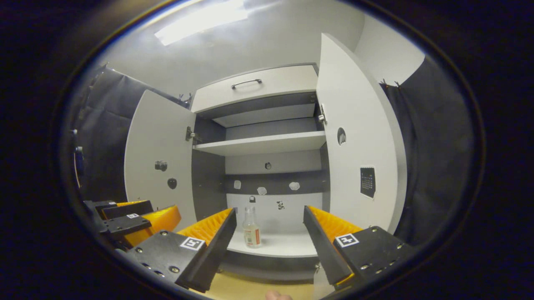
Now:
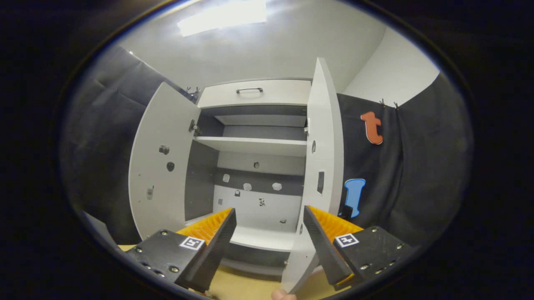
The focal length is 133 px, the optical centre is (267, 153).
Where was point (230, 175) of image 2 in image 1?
[241, 181]
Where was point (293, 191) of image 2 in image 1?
[313, 189]
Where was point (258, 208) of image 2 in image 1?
[277, 212]
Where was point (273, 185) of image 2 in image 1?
[290, 185]
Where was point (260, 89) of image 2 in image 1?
[258, 80]
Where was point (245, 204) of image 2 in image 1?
[262, 210]
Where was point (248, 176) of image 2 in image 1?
[260, 179]
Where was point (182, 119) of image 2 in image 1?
[177, 128]
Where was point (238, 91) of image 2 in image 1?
[234, 86]
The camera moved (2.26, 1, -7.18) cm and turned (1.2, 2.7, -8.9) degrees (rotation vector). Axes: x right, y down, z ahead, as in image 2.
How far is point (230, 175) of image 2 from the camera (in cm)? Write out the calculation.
Match in image 1: (241, 181)
Lens distortion: too large to triangulate
Estimated depth ≈ 77.9 cm
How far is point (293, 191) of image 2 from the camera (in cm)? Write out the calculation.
Match in image 1: (313, 189)
Lens distortion: too large to triangulate
Estimated depth ≈ 69.6 cm
